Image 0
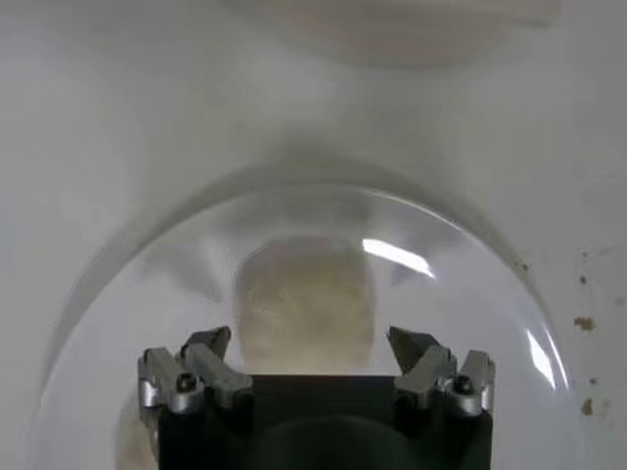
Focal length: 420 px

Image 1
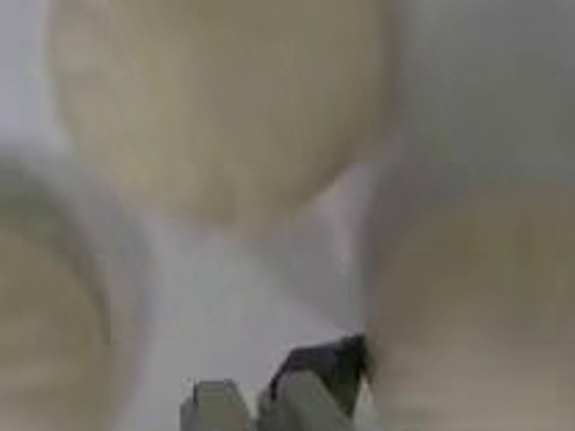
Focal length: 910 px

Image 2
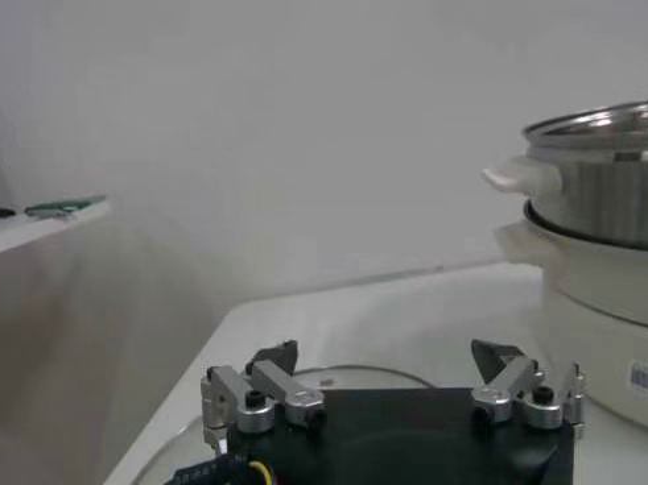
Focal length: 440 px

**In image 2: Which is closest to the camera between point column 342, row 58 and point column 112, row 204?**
point column 342, row 58

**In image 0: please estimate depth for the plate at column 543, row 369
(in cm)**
approx. 27.4 cm

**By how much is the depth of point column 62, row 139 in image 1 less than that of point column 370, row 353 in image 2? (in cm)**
25.5 cm

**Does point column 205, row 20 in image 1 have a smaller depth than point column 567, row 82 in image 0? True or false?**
true

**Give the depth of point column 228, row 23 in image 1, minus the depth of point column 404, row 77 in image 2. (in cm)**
-38.3 cm

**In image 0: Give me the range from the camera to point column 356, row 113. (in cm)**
approx. 27.0 cm

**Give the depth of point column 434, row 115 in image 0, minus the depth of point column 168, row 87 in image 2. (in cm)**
-38.0 cm

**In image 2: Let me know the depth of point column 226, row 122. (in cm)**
approx. 66.4 cm

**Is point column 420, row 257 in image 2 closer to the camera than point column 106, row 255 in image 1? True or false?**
false

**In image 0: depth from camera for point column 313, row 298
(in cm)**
approx. 25.3 cm

